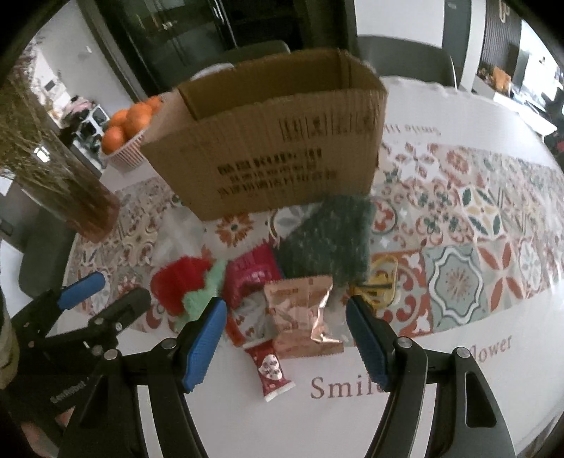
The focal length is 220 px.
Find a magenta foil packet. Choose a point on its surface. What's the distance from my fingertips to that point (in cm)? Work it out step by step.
Where the fingertips would meet: at (287, 302), depth ≈ 12.9 cm
Magenta foil packet: at (248, 277), depth ≈ 22.0 cm
Forward = object depth - fingertip depth = 22.0 - 12.9 = 9.1 cm
Right of the fingertips ≈ -3.9 cm
Down from the fingertips ≈ -0.1 cm
Straight-line distance = √(forward² + right² + down²) = √(9.1² + (-3.9)² + (-0.1)²) = 9.9 cm
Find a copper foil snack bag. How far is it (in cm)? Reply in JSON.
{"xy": [300, 313], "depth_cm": 18.5}
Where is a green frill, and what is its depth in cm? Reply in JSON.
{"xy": [201, 299], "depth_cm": 18.7}
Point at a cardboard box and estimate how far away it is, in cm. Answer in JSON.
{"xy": [271, 148], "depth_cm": 18.3}
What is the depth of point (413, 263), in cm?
21.9
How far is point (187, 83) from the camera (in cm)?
21.7
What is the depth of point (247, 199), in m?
0.25
